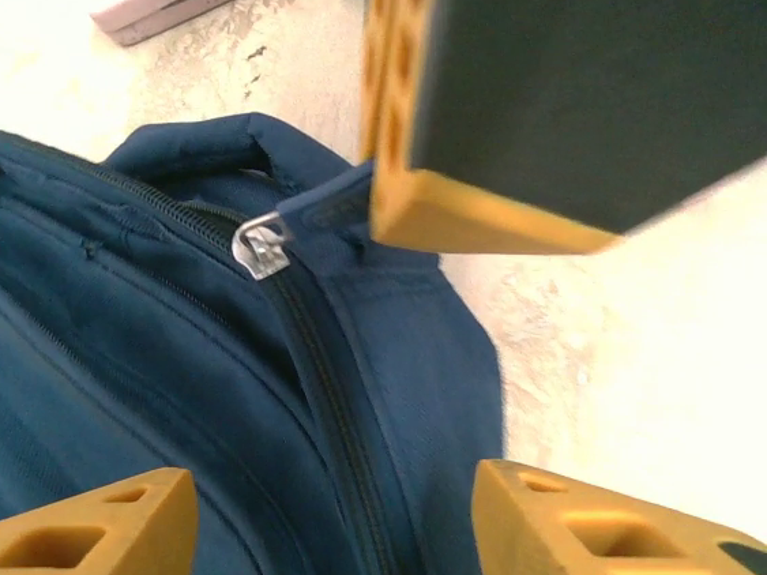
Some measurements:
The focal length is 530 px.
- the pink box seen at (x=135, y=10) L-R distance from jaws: 11 centimetres left
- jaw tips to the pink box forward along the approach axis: 27 centimetres
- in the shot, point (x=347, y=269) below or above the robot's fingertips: above
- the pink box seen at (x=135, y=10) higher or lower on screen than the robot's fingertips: higher
